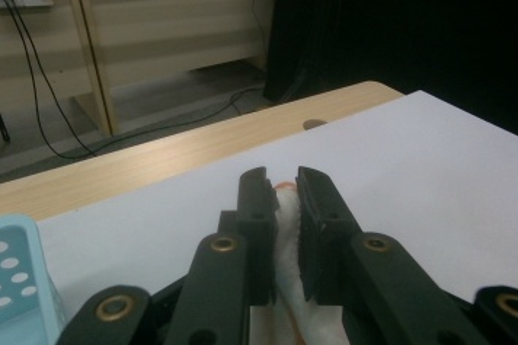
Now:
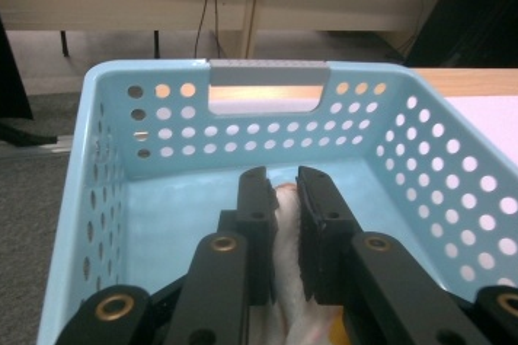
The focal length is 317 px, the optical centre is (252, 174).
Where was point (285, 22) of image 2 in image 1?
[138, 73]
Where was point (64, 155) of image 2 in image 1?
out of view
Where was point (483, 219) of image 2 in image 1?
out of view
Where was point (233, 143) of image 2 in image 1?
out of view
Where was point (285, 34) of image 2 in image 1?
[153, 80]
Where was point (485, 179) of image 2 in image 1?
out of view
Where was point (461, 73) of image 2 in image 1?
[246, 121]
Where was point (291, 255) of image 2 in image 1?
moved
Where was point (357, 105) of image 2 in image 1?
out of view
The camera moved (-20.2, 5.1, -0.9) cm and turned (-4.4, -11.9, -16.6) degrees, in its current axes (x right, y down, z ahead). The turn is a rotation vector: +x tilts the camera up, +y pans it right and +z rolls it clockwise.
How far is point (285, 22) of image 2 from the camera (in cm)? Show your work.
Match in image 1: (138, 73)
Lens distortion: small
Corrected for the turn = (138, 73) rotated by (4.4, 11.9, 16.6) degrees = (241, 32)
Disparity in x = 241 - 285 = -44 px
Pixels from centre = 241 - 252 = -11 px
Depth = (focal length * move right - pixels from centre * move ahead) / disparity = (317 * (-20.2) - (-11) * (-0.9)) / (-44) = (-6403.4 - 9.9) / (-44) = -6413.3 / (-44) = 145.8 cm
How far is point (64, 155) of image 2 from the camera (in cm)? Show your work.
Match in image 1: out of view, so can't triangulate
Depth by eye ≈ 105.5 cm
